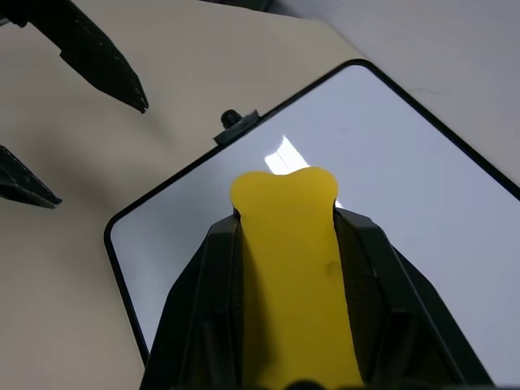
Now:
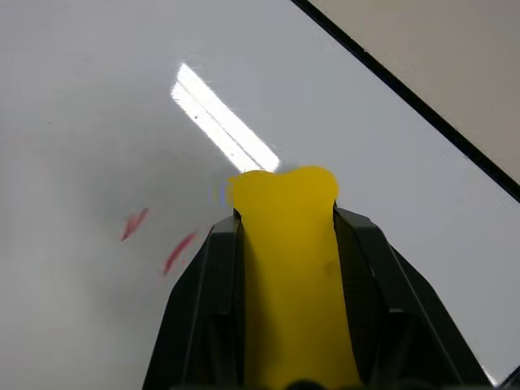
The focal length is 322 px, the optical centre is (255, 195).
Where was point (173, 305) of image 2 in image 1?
on the gripper
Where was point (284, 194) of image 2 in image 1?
moved
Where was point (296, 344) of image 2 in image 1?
moved
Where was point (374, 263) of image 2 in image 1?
on the gripper
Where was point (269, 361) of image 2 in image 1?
moved
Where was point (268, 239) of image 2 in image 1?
moved
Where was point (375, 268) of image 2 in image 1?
on the gripper
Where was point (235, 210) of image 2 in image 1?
on the gripper
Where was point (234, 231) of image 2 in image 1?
on the gripper
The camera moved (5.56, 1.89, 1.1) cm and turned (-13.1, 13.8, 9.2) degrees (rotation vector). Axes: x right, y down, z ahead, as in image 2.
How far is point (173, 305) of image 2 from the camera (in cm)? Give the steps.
In image 1: it moves with the camera, so can't triangulate
Depth by eye ≈ 6.4 cm
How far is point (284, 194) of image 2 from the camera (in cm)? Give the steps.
In image 1: it moved, so can't triangulate
Depth by eye ≈ 9.8 cm
